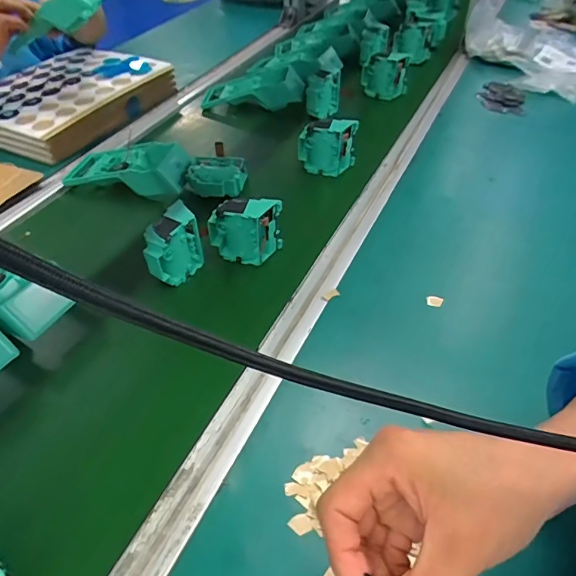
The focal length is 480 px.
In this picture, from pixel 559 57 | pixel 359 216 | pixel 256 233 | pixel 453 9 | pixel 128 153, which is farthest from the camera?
pixel 453 9

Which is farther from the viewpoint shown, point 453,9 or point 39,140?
point 453,9

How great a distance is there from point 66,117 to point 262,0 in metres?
0.798

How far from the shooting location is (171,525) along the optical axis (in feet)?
1.204

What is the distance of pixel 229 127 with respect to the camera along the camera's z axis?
0.842 m

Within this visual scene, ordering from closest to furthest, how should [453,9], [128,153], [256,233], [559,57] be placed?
[256,233]
[128,153]
[559,57]
[453,9]

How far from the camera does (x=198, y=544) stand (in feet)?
1.181

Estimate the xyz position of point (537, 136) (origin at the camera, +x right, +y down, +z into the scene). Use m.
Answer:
(0.523, -0.319, 1.012)

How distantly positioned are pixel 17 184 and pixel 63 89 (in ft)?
0.773

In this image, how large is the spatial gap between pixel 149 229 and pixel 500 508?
1.404 ft

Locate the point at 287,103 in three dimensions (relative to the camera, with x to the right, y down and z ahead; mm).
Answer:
(-1, -328, 847)

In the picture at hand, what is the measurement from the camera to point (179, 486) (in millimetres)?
390

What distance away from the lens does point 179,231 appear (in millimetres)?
521

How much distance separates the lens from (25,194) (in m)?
0.689

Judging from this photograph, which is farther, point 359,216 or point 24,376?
point 359,216

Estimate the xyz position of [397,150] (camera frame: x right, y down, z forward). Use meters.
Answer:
(0.169, -0.214, 0.744)

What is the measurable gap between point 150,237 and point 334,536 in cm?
38.7

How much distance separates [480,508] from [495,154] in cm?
97.2

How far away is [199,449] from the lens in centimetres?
41.2

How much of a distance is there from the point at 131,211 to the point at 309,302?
13.74 inches

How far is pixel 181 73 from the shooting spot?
1898mm

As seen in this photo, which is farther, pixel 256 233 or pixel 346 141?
pixel 346 141

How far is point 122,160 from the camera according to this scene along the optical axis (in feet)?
2.391
